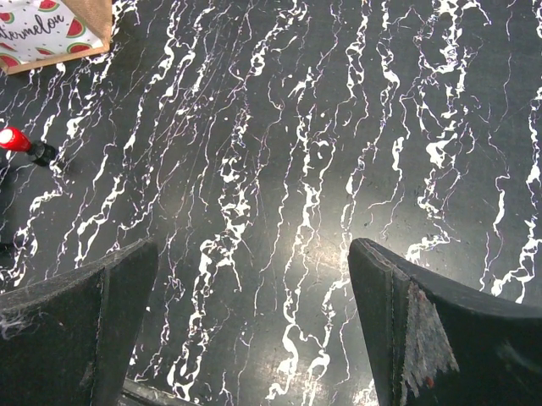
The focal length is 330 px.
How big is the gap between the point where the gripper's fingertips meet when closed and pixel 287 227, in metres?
0.331

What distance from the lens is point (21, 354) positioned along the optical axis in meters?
0.065

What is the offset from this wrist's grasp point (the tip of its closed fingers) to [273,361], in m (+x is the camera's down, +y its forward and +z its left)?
(0.188, 0.286, -0.011)

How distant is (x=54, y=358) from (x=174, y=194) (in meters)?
0.461

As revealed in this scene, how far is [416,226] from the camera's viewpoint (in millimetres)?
449

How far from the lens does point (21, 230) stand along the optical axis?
552mm

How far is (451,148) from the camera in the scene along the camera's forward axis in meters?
0.468

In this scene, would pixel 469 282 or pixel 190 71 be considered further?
pixel 190 71

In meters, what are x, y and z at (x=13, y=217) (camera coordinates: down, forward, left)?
(0.020, 0.561, 0.439)

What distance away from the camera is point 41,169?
1.893 ft

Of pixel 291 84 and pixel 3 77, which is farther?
pixel 3 77

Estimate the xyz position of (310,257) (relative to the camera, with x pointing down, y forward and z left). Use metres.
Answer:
(0.071, 0.462, -0.054)

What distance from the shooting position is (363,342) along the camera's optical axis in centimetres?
42.3

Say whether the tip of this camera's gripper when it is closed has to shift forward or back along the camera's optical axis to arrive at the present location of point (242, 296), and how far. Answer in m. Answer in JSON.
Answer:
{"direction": "forward", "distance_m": 0.314}

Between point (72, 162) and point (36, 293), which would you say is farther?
point (72, 162)

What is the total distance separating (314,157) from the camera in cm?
49.9

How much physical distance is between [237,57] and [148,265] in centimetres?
51.5

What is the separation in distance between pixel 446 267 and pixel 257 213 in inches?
10.45

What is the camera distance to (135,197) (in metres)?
0.531

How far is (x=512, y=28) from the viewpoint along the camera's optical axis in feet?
1.638

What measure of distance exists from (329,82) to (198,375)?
474 millimetres

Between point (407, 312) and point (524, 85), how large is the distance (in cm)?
54.3

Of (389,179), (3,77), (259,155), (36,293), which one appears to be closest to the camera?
(36,293)

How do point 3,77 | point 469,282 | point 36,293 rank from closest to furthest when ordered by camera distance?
point 36,293 → point 469,282 → point 3,77

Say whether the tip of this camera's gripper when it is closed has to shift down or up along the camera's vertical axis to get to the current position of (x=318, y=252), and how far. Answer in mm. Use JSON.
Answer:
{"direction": "down", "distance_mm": 47}

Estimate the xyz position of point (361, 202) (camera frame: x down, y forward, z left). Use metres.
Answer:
(-0.005, 0.470, -0.126)

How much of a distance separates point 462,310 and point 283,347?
40.7 cm
